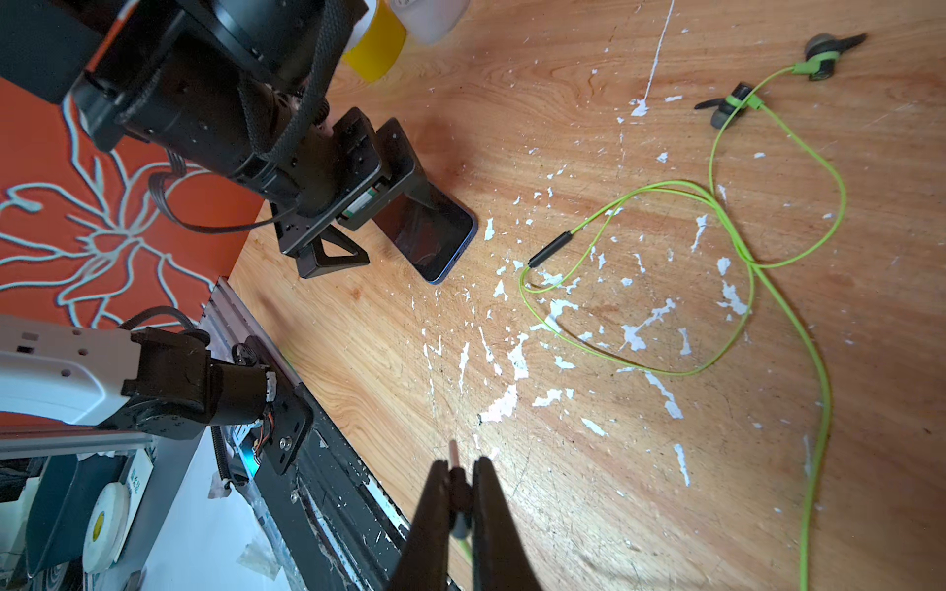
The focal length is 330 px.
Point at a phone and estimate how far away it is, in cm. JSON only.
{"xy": [431, 235], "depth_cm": 32.1}
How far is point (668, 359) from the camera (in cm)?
19.5
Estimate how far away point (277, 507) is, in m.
0.355
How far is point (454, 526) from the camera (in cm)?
7.4
